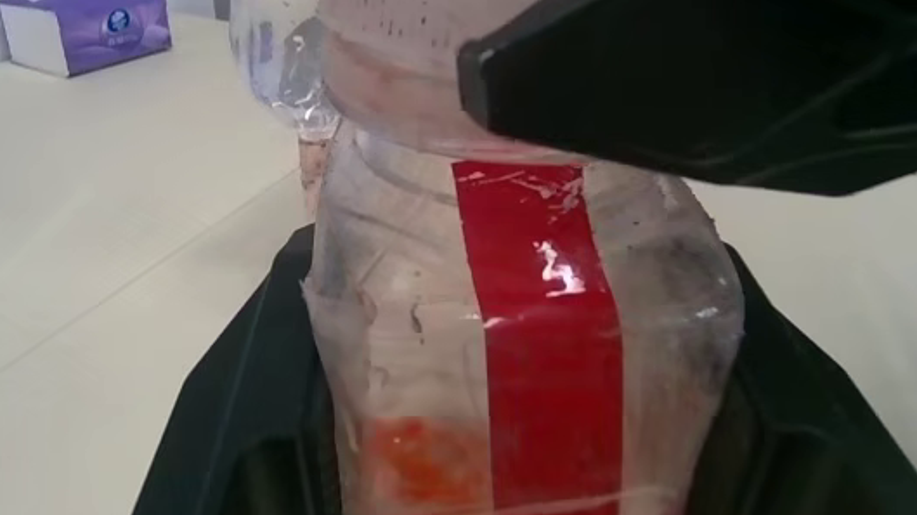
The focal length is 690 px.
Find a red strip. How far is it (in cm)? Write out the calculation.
Location: (545, 297)
Edges: (488, 375), (621, 361)
Size in pixels = √((621 - 488)² + (375 - 361)²) = 134 px
Real size ≈ 1.1 cm
Distance = focal length · real size / size in pixels = 690 · 1.1 / 134 = 5.7 cm
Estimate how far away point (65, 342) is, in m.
0.295
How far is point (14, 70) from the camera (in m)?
0.619
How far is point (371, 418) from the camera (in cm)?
6.1
